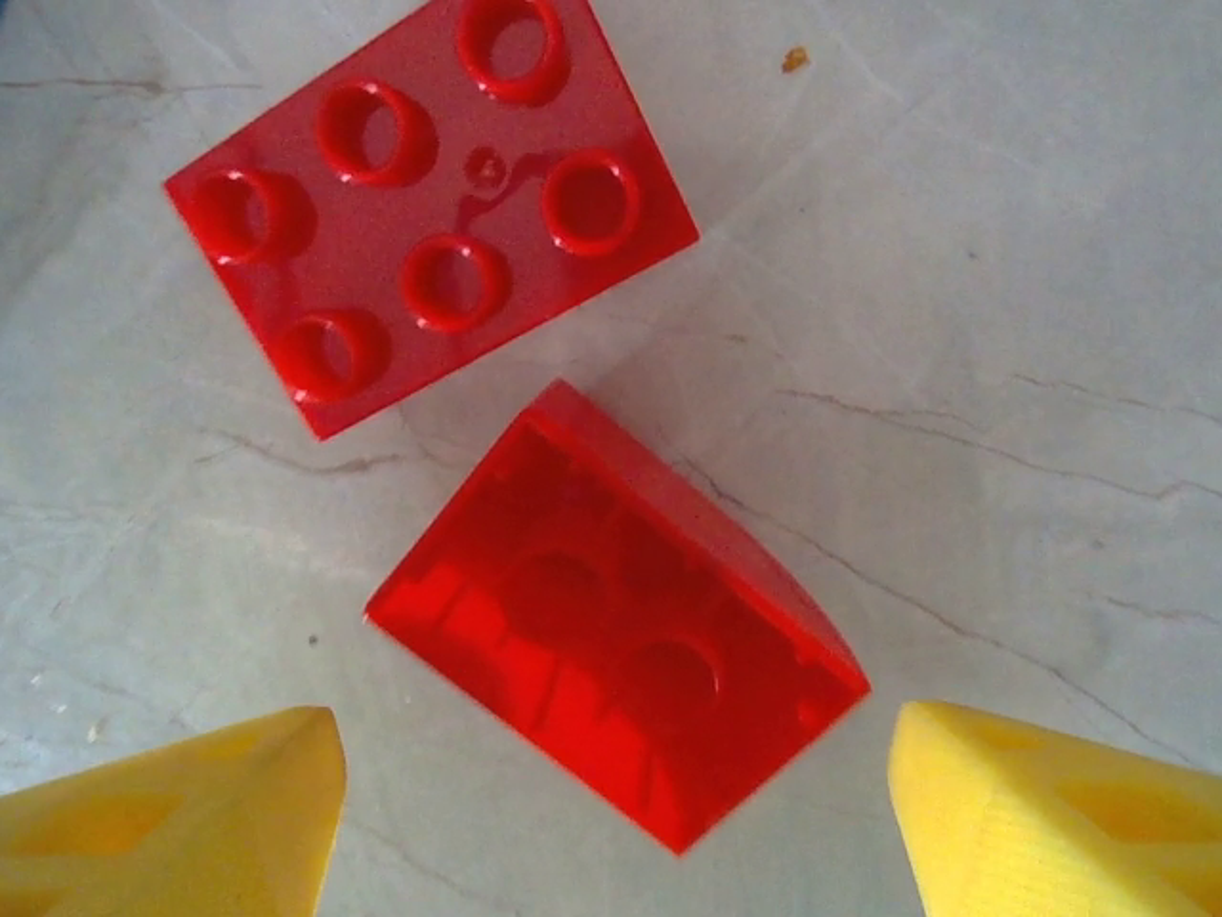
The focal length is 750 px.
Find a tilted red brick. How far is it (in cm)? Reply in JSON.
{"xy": [611, 640], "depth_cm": 8.3}
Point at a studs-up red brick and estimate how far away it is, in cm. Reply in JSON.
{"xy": [430, 201], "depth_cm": 7.6}
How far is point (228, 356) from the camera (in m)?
0.102
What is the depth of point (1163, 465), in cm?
9.2
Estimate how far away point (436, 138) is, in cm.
7.4
